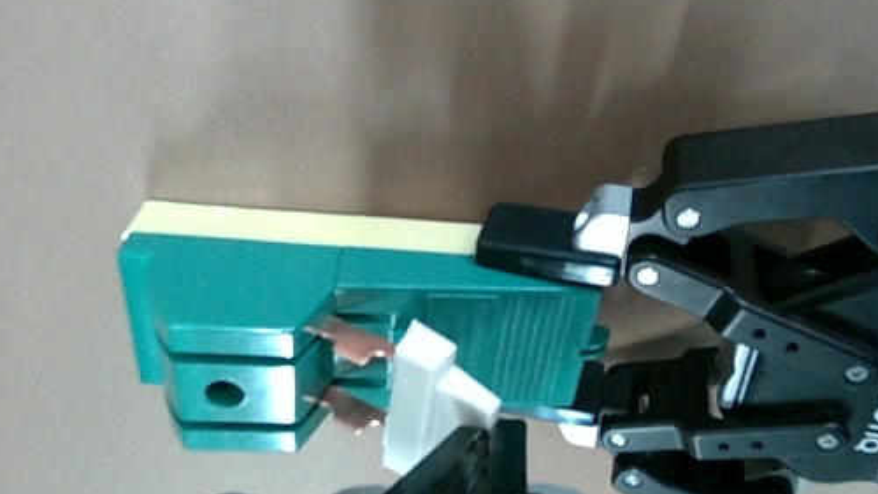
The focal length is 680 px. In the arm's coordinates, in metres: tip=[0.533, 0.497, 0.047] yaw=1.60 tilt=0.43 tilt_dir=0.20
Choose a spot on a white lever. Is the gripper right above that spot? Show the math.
White lever: at (431, 394)
Going straight down, the gripper lands at: (476, 392)
Error right in the picture ≈ -0.009 m
Error up in the picture ≈ 0.024 m
Picture right, in the arm's axes = (cos(yaw), sin(yaw)) = (cos(1.60), sin(1.60)) = (-0.029, 1.000)
Picture up, in the arm's axes = (-sin(yaw), cos(yaw)) = (-1.000, -0.029)
Move = error right · picture right + error up · picture up = -0.009 · (-0.029, 1.000) + 0.024 · (-1.000, -0.029) = (-0.024, -0.010) m
Goal = tip + move = (0.533, 0.497) + (-0.024, -0.010) = (0.509, 0.487) m
Length of the move = √((-0.024)² + (-0.010)²) = 0.026 m
Lined up (within 0.02 m)? 0.026 ≥ 0.02, so no
